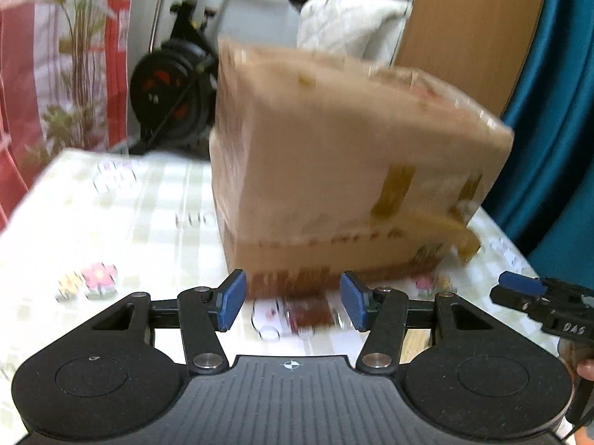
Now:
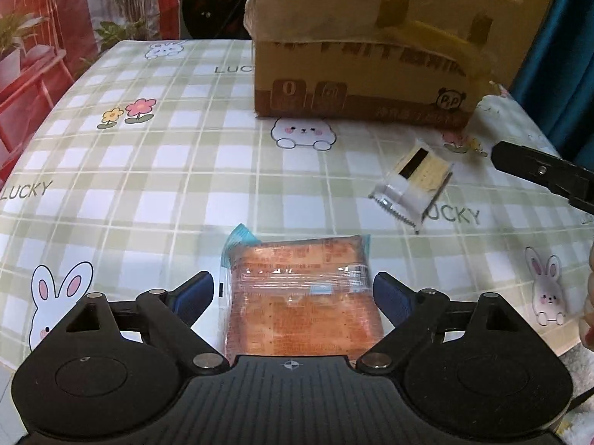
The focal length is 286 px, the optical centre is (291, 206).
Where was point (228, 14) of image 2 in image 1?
[176, 99]
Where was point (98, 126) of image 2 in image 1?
[56, 297]
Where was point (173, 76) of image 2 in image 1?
[129, 227]
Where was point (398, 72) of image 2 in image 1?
[383, 246]
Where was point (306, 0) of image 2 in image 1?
[300, 199]
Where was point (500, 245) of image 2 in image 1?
hidden
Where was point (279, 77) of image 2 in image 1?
[260, 270]
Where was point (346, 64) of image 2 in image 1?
[332, 252]
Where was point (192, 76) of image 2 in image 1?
[151, 230]
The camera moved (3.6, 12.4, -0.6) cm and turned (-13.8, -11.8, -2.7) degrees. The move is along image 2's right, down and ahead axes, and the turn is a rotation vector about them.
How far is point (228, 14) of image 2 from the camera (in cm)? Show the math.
In image 1: (176, 99)
Lens distortion: too large to triangulate
Depth by eye ≈ 105.9 cm
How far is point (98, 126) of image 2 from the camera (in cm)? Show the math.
In image 1: (56, 297)
Lens distortion: too large to triangulate
Depth by eye ≈ 28.3 cm
